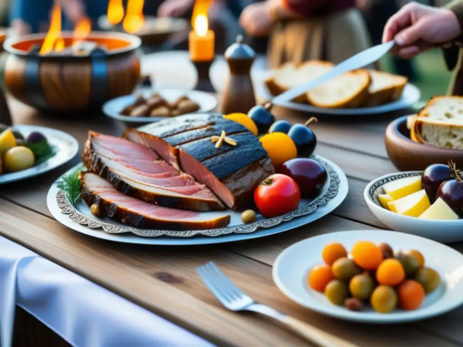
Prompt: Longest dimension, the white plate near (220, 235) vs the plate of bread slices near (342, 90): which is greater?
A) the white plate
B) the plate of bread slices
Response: A)

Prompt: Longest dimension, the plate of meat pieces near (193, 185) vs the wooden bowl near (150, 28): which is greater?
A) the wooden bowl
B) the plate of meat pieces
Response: B)

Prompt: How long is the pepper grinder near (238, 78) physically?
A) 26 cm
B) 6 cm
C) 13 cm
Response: C)

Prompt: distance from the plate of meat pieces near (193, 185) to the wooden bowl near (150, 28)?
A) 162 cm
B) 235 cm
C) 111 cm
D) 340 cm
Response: C)

